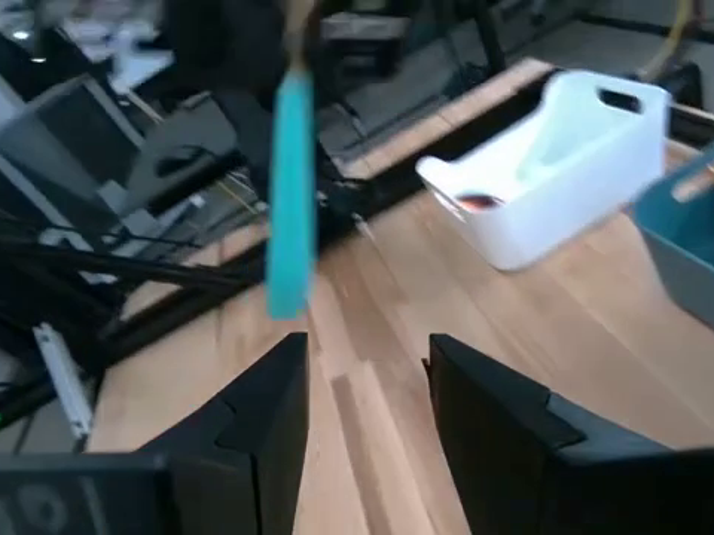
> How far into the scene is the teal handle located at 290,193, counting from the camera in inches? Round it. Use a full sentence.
The range from the camera to the teal handle located at 290,193 is 8 in.
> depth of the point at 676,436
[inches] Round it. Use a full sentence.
Looking through the camera, the point at 676,436 is about 12 in away.
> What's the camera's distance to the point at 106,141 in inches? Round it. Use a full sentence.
The distance from the camera to the point at 106,141 is 69 in.
